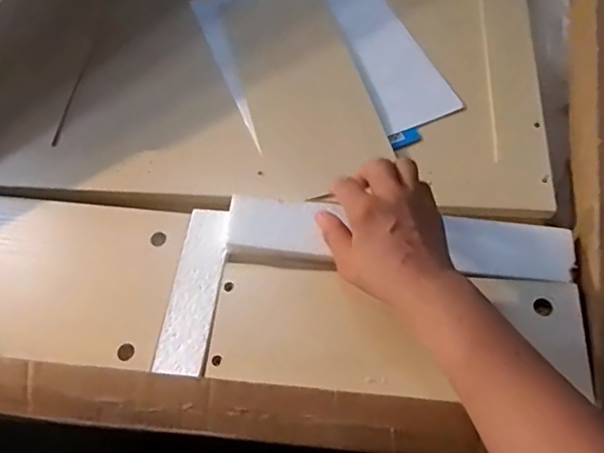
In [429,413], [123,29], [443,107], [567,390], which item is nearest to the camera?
[567,390]

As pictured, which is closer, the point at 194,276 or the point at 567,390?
the point at 567,390

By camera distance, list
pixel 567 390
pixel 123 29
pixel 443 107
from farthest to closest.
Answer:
1. pixel 123 29
2. pixel 443 107
3. pixel 567 390

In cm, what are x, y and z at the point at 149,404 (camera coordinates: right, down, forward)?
(-11.3, 13.2, 39.5)

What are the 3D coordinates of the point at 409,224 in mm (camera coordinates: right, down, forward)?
(78, -1, 384)

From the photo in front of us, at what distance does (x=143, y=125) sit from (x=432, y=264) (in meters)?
0.345

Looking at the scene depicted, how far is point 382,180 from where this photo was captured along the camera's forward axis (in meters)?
0.409

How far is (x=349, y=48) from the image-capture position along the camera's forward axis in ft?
1.939

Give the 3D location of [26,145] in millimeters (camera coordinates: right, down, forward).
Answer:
(-290, -86, 559)

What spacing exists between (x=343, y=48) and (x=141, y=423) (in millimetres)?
429

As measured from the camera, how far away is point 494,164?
0.505 m

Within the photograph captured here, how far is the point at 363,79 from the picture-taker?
22.44 inches

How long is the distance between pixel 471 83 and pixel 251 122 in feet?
0.768

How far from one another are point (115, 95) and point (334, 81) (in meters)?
0.239

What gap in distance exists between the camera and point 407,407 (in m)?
0.371

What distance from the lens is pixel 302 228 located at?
1.524ft

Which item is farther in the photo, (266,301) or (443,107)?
(443,107)

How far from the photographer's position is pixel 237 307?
0.458 meters

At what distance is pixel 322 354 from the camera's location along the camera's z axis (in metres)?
0.437

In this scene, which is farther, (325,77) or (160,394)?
(325,77)

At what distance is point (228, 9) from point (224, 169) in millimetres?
226

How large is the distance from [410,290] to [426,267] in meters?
0.020

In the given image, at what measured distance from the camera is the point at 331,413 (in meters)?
0.377
